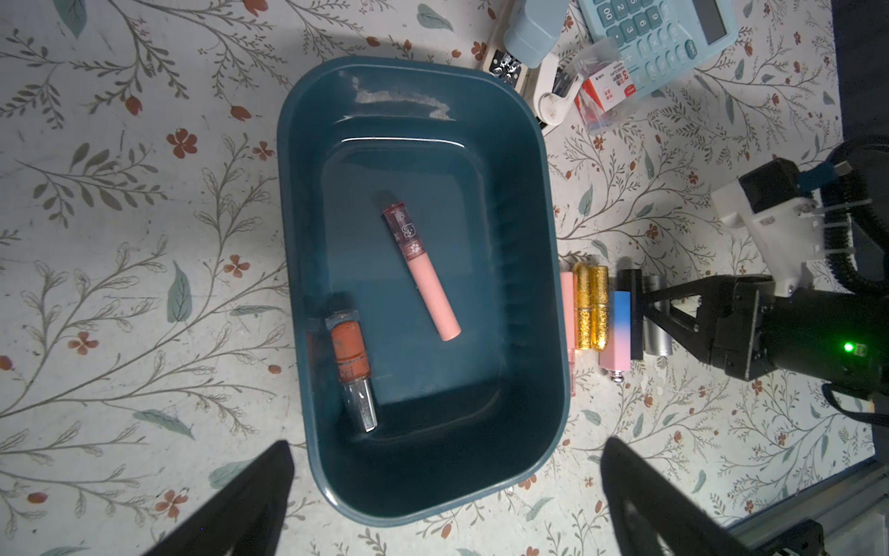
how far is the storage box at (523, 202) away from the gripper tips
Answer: about 18.4cm
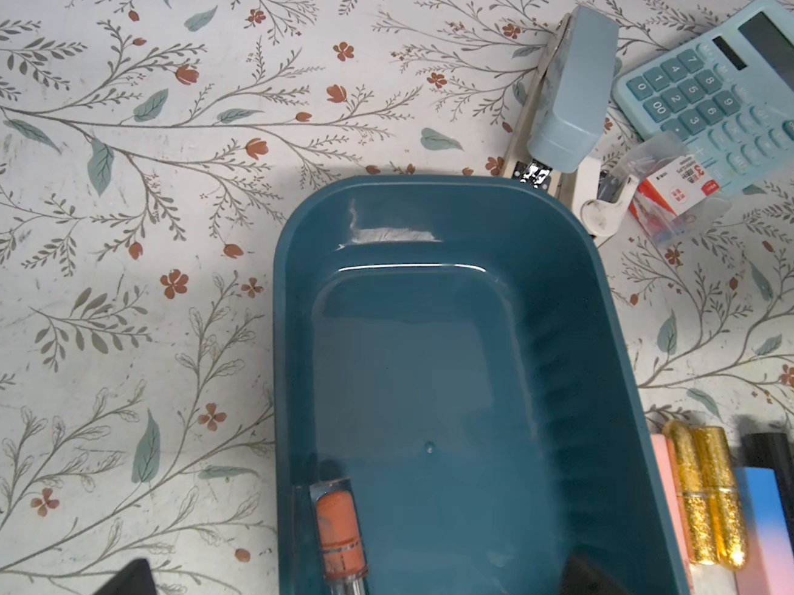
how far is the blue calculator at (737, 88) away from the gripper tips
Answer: about 44.5cm
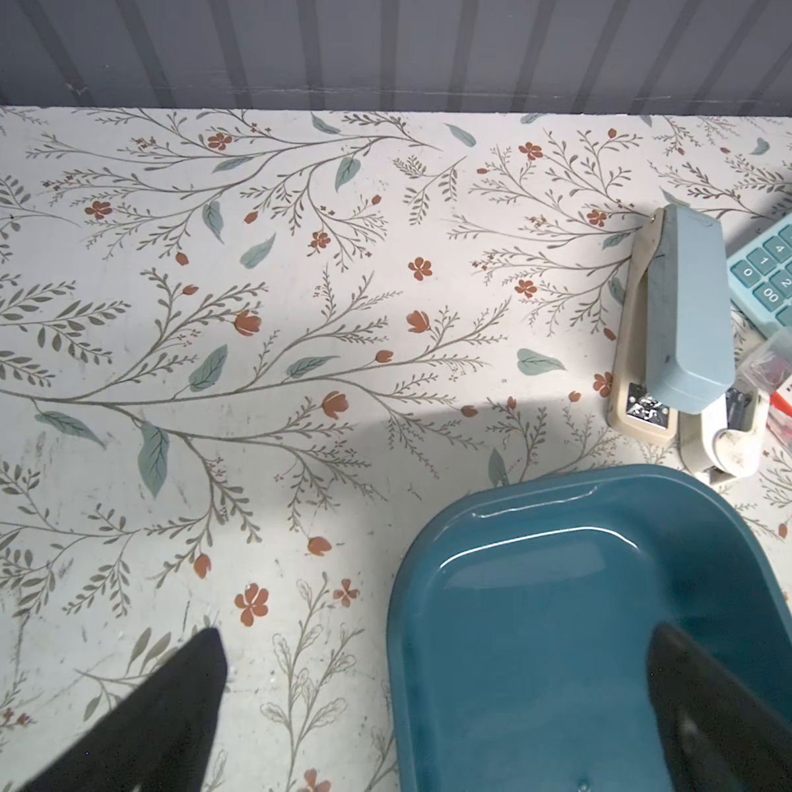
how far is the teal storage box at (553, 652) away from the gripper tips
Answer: about 15.8cm
